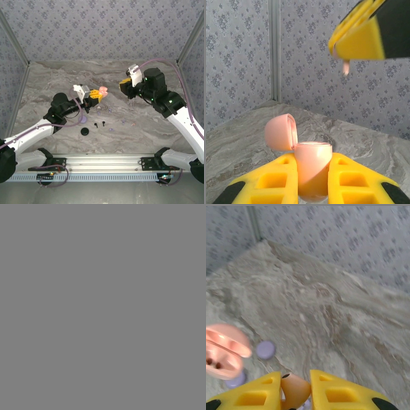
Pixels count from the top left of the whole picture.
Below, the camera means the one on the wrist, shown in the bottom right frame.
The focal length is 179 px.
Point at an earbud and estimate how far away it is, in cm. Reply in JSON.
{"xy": [294, 391], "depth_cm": 8.3}
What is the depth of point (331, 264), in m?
0.69
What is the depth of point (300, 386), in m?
0.08
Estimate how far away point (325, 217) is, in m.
0.59
